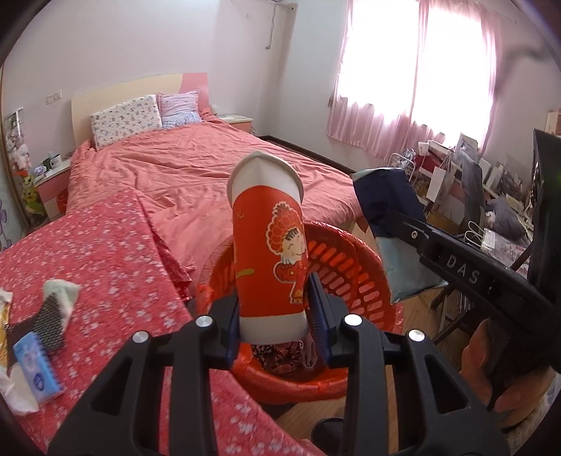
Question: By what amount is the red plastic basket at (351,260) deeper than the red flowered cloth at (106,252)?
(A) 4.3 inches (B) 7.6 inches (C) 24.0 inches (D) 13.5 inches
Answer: (A)

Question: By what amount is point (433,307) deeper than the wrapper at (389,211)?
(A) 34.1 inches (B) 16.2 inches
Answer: (A)

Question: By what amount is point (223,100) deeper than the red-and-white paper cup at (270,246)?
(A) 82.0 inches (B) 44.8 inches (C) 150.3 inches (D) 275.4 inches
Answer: (A)

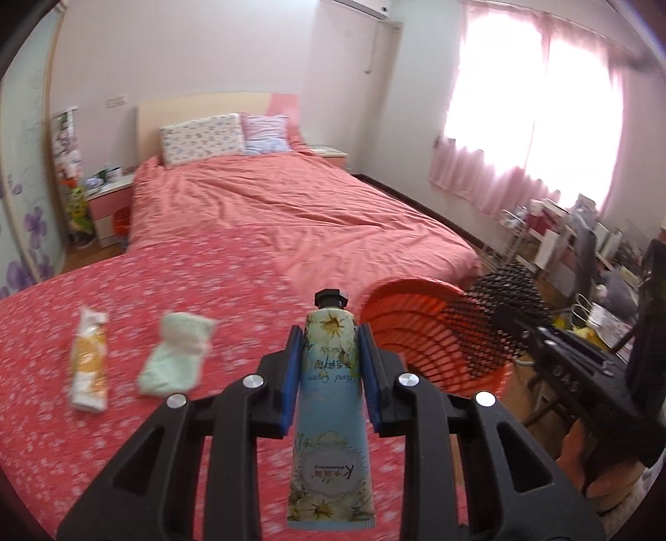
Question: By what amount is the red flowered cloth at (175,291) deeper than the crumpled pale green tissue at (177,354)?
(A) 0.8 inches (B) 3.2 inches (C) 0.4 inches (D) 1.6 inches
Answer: (B)

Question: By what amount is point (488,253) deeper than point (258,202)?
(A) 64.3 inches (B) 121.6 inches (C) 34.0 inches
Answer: (C)

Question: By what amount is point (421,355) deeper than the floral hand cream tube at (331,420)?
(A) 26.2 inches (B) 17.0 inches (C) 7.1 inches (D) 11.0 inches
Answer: (B)

